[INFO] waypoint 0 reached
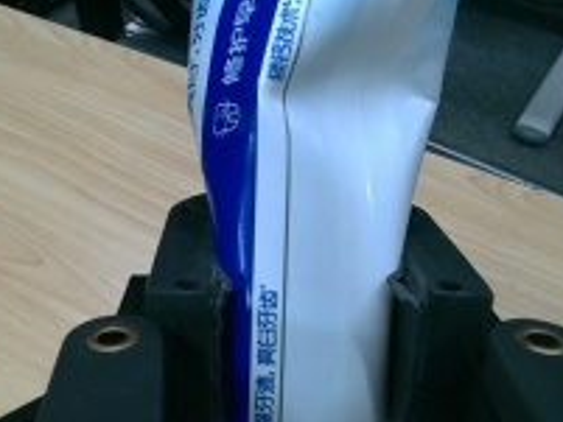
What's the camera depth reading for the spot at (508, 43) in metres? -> 1.520m
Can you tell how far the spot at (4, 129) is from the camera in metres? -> 0.381m
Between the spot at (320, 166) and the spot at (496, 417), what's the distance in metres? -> 0.038m
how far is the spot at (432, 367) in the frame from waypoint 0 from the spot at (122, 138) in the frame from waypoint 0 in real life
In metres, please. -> 0.324m
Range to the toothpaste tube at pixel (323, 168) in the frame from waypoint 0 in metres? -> 0.083m
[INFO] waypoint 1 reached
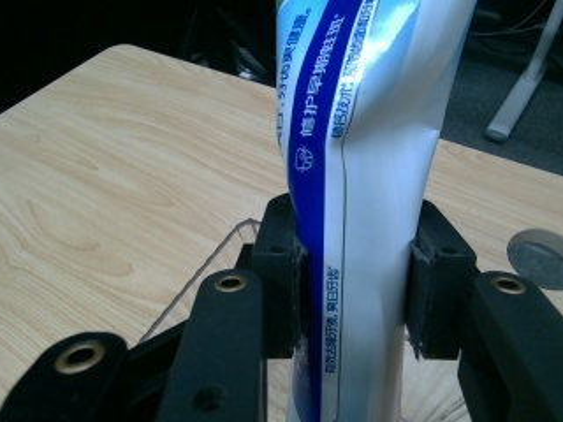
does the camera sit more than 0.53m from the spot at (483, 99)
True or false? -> true
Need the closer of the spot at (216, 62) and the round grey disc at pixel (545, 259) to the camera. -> the round grey disc at pixel (545, 259)
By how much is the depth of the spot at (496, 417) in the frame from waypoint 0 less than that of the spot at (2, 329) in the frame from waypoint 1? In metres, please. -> 0.210m
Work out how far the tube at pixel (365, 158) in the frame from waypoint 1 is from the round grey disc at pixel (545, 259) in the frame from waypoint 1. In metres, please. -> 0.254m
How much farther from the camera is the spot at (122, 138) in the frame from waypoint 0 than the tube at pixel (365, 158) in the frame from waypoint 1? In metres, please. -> 0.297m
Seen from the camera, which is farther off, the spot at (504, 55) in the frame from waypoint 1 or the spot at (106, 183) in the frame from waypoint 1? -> the spot at (504, 55) in the frame from waypoint 1
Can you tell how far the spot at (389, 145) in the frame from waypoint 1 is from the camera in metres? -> 0.078m
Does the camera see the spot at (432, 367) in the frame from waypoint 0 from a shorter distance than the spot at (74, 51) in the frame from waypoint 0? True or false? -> true
